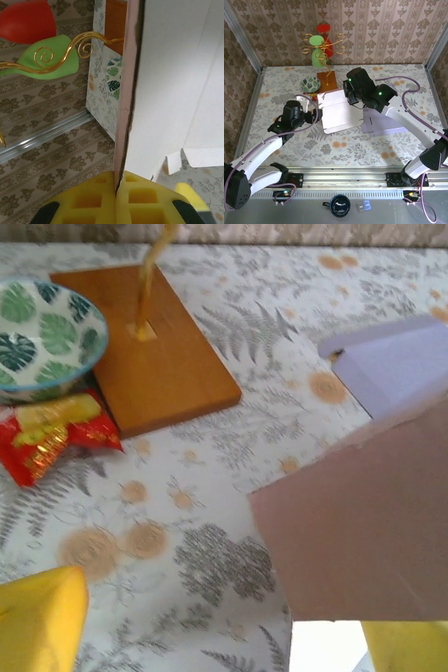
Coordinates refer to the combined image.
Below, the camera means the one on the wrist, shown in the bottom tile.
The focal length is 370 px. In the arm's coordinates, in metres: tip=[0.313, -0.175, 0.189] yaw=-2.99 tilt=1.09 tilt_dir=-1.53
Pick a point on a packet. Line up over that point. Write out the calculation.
Packet: at (48, 431)
Going straight down, the gripper lands at: (163, 656)
Offset right in the picture ≈ -0.095 m
Offset up in the picture ≈ 0.133 m
Picture right, in the arm's axes = (cos(yaw), sin(yaw)) = (cos(-2.99), sin(-2.99)) = (-0.989, -0.151)
Picture up, in the arm's axes = (-sin(yaw), cos(yaw)) = (0.151, -0.989)
Move = offset right × picture right + offset up × picture up = -0.095 × (-0.989, -0.151) + 0.133 × (0.151, -0.989) = (0.114, -0.117) m
New position = tip + move = (0.313, -0.175) + (0.114, -0.117) = (0.427, -0.292) m
Distance to move = √(0.114² + (-0.117)²) = 0.163 m
Lined up before the move (within 0.02 m)? 0.163 ≥ 0.02, so no
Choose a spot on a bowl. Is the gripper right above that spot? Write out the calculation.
Bowl: at (17, 334)
Going straight down, the gripper lands at: (163, 656)
Offset right in the picture ≈ -0.152 m
Offset up in the picture ≈ 0.245 m
Picture right, in the arm's axes = (cos(yaw), sin(yaw)) = (cos(-2.99), sin(-2.99)) = (-0.989, -0.151)
Picture up, in the arm's axes = (-sin(yaw), cos(yaw)) = (0.151, -0.989)
Move = offset right × picture right + offset up × picture up = -0.152 × (-0.989, -0.151) + 0.245 × (0.151, -0.989) = (0.187, -0.219) m
New position = tip + move = (0.313, -0.175) + (0.187, -0.219) = (0.500, -0.394) m
Distance to move = √(0.187² + (-0.219)²) = 0.288 m
Lined up (within 0.02 m)? 0.288 ≥ 0.02, so no
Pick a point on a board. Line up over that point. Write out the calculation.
Board: at (158, 355)
Going straight down, the gripper lands at: (163, 656)
Offset right in the picture ≈ -0.025 m
Offset up in the picture ≈ 0.247 m
Picture right, in the arm's axes = (cos(yaw), sin(yaw)) = (cos(-2.99), sin(-2.99)) = (-0.989, -0.151)
Picture up, in the arm's axes = (-sin(yaw), cos(yaw)) = (0.151, -0.989)
Move = offset right × picture right + offset up × picture up = -0.025 × (-0.989, -0.151) + 0.247 × (0.151, -0.989) = (0.062, -0.241) m
New position = tip + move = (0.313, -0.175) + (0.062, -0.241) = (0.375, -0.416) m
Distance to move = √(0.062² + (-0.241)²) = 0.249 m
Lined up before the move (within 0.02 m)? 0.249 ≥ 0.02, so no
